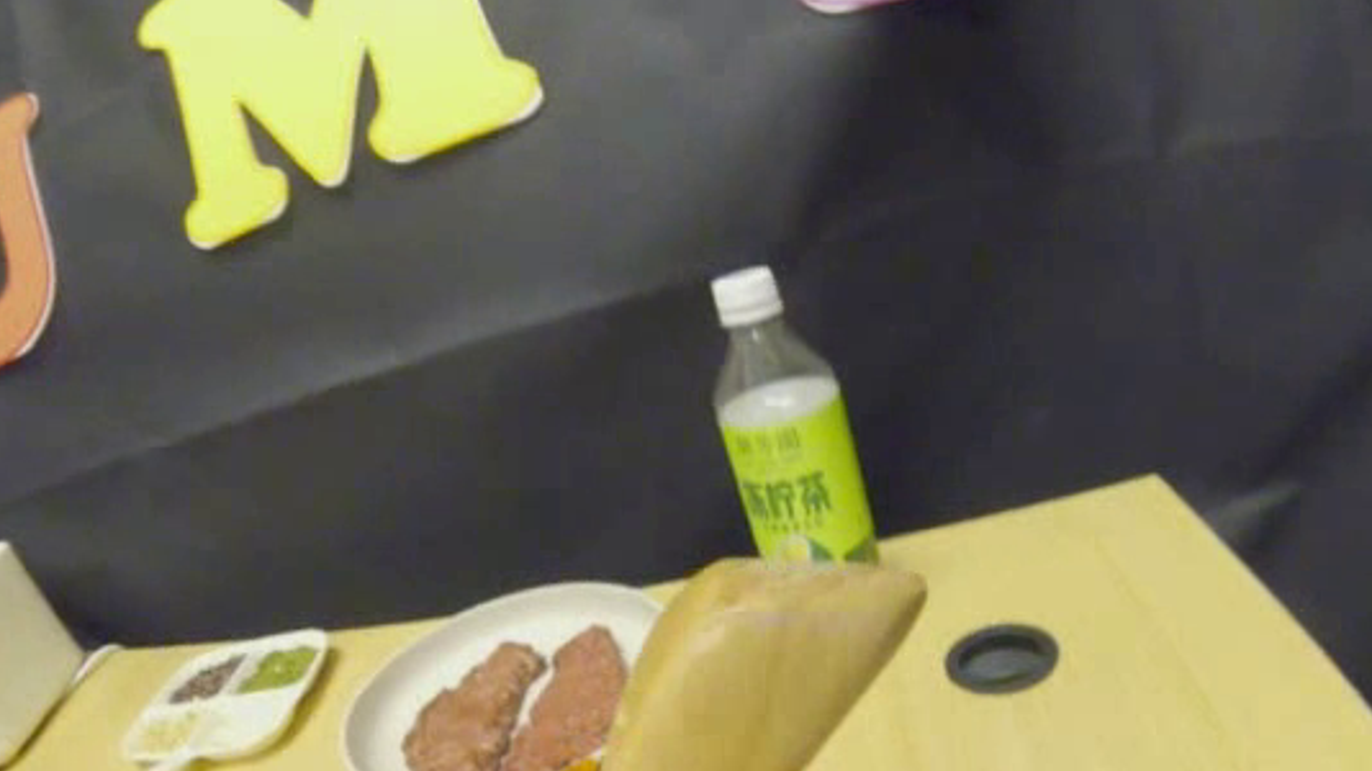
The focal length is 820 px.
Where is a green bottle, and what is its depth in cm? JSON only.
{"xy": [774, 397], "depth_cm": 38.4}
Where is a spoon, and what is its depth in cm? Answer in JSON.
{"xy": [774, 636], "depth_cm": 9.2}
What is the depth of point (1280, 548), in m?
0.605
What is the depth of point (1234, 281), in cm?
52.2
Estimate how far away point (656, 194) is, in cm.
56.7
